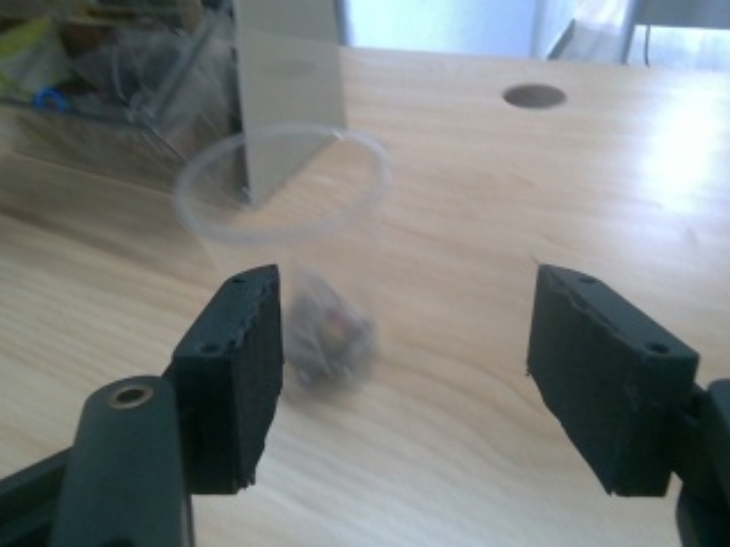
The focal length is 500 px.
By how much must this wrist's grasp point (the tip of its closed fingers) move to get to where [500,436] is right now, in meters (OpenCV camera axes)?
(0.044, 0.056, 0.078)

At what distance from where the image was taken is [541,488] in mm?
175

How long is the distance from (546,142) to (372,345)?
0.707ft

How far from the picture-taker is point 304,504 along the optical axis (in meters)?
0.178

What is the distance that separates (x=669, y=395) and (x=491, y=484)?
0.124 metres

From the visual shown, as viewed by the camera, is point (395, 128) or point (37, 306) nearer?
point (37, 306)

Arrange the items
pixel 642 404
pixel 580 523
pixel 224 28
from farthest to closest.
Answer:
pixel 224 28
pixel 580 523
pixel 642 404

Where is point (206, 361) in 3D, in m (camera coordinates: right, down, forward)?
(-0.022, 0.012, 0.069)

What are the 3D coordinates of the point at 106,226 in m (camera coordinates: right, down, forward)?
(-0.167, -0.030, 0.319)

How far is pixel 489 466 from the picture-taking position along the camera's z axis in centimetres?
18.3

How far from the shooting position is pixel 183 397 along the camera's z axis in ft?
0.231

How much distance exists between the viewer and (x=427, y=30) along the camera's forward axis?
179.0 cm

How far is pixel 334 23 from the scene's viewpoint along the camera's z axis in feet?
1.136

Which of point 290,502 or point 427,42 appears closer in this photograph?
point 290,502

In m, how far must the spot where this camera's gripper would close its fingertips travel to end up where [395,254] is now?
0.161

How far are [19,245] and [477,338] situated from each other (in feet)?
0.949

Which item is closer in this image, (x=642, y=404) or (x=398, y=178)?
(x=642, y=404)

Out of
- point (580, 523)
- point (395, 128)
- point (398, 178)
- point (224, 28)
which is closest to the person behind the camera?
point (580, 523)

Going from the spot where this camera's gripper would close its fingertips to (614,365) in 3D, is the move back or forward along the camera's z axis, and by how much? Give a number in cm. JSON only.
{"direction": "back", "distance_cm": 3.9}

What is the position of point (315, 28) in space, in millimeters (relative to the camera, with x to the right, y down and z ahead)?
(-33, -163, 328)

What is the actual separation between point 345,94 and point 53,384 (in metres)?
0.325

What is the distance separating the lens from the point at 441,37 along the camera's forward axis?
178.5 centimetres

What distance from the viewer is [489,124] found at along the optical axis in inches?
14.79

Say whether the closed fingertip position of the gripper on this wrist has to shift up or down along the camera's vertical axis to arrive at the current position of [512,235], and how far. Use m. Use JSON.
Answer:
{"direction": "up", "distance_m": 0.027}

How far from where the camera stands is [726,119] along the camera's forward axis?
351mm

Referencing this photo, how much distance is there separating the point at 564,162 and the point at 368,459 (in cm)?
23.9

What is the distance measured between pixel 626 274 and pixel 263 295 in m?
0.215
